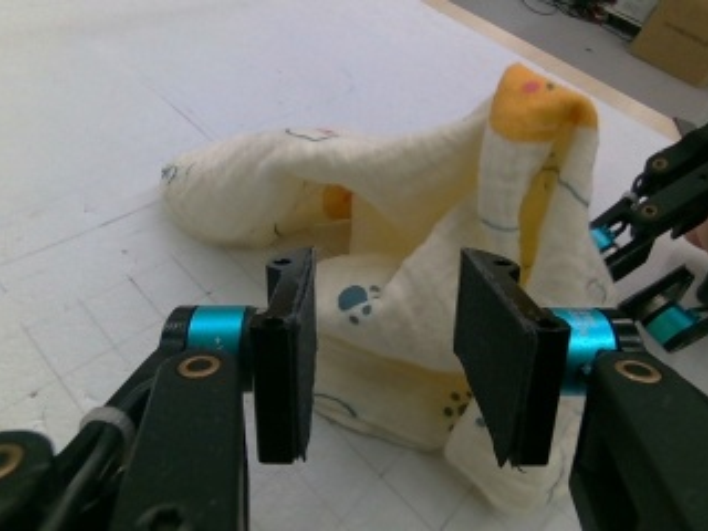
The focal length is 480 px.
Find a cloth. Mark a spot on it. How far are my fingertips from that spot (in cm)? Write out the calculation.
Where the fingertips would meet: at (382, 297), depth ≈ 11.4 cm
Cloth: at (235, 189), depth ≈ 18.6 cm
Forward = object depth - fingertip depth = 18.6 - 11.4 = 7.2 cm
Right of the fingertips ≈ -5.0 cm
Down from the fingertips ≈ -3.7 cm
Straight-line distance = sqrt(forward^2 + right^2 + down^2) = sqrt(7.2^2 + (-5.0)^2 + (-3.7)^2) = 9.5 cm
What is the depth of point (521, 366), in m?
0.07
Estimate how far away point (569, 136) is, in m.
0.14
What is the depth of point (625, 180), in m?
0.33
